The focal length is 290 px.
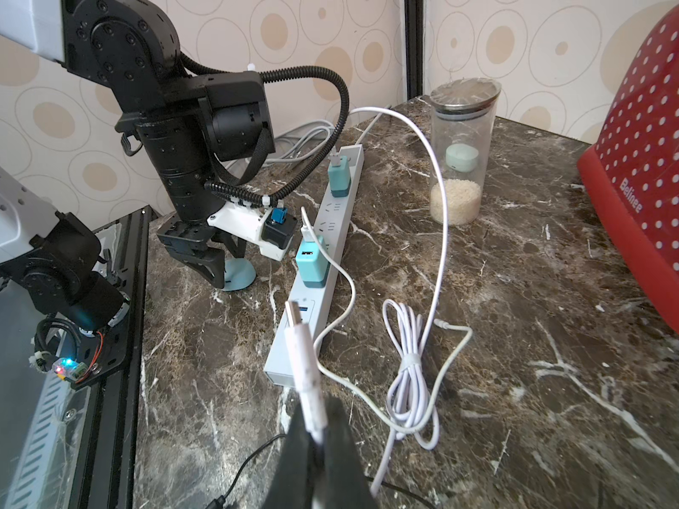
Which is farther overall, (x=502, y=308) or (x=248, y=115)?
(x=502, y=308)

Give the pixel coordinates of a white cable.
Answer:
[300, 352]

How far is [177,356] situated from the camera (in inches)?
13.46

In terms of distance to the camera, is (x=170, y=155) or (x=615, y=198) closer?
(x=170, y=155)

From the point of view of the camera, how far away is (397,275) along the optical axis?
1.194ft

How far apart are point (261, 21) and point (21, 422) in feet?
2.32

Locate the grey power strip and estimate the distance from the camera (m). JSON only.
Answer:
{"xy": [310, 286], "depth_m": 0.333}

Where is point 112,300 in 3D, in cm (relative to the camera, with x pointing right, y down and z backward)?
(-32.3, 6.2, -38.0)

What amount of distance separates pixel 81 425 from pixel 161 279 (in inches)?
8.12

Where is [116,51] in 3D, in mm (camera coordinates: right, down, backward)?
(-167, -141, -199)

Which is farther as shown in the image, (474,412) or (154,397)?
(154,397)

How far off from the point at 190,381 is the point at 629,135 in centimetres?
53.3

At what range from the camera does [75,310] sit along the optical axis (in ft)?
1.12

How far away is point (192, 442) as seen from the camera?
272 mm

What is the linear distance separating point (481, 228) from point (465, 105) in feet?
0.51

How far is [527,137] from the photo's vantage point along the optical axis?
51.1cm

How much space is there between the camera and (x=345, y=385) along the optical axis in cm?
28.2

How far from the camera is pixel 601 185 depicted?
0.35 meters

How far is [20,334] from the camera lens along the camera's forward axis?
414mm
